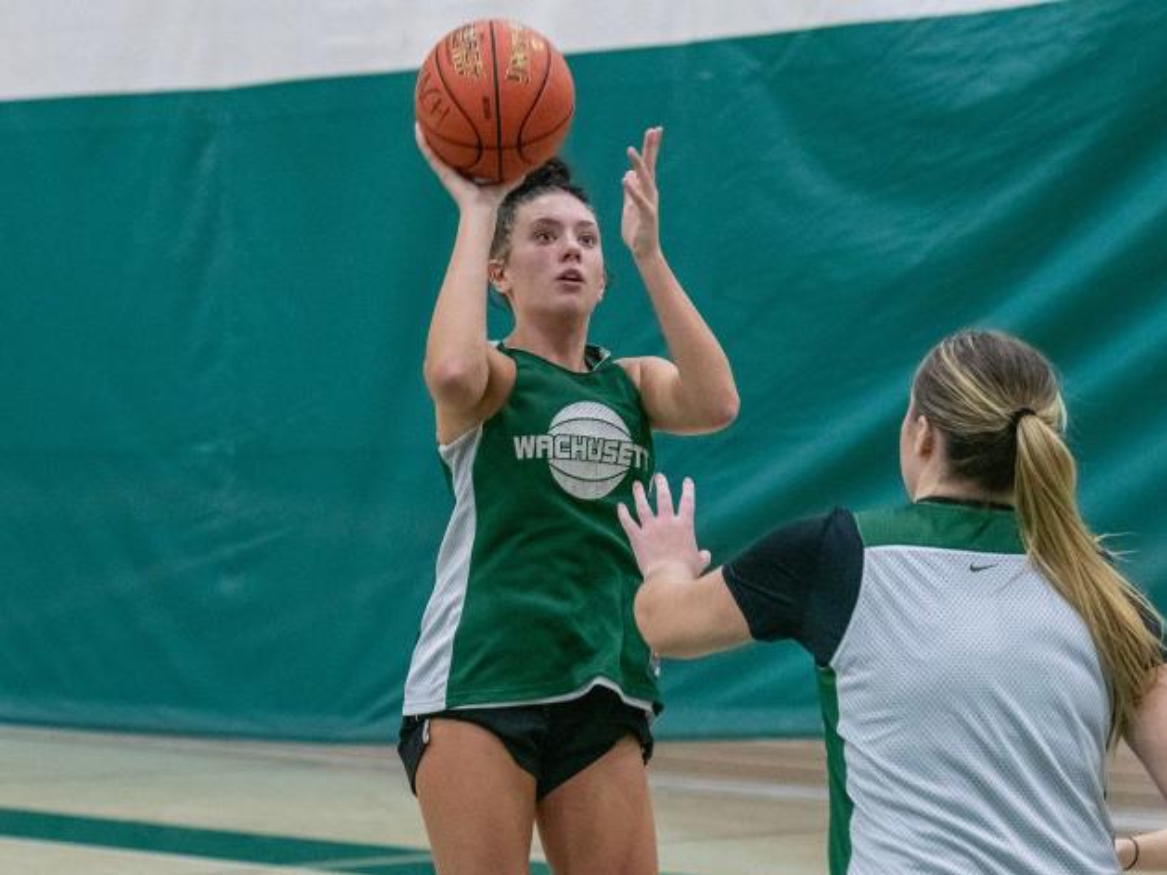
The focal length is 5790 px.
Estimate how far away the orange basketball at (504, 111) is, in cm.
813.0
